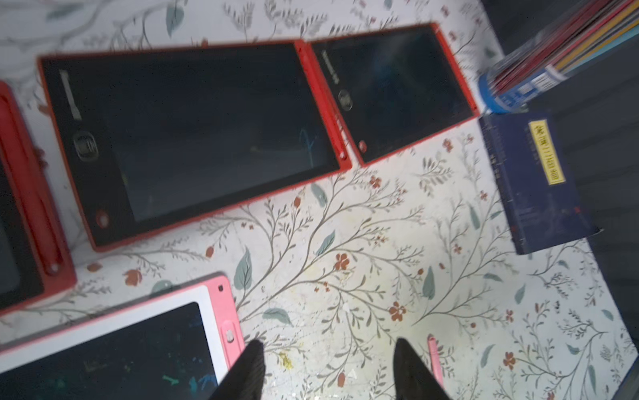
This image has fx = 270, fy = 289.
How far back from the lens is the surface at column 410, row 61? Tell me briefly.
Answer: Maybe 34.0 cm.
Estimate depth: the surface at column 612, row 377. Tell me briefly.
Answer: I'd say 36.1 cm.
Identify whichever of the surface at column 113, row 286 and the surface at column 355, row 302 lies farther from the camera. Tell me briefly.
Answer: The surface at column 355, row 302 is deeper.
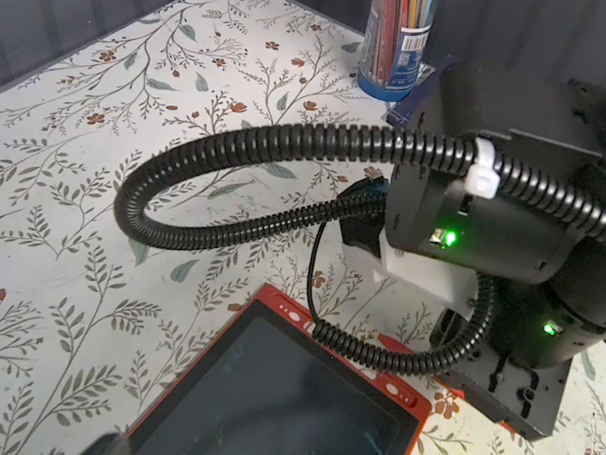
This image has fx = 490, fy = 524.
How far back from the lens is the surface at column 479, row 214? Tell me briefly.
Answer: Maybe 14.7 cm.
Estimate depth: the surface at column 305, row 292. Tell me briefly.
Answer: I'd say 37.5 cm.
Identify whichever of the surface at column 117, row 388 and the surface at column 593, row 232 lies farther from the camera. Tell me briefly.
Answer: The surface at column 117, row 388 is deeper.
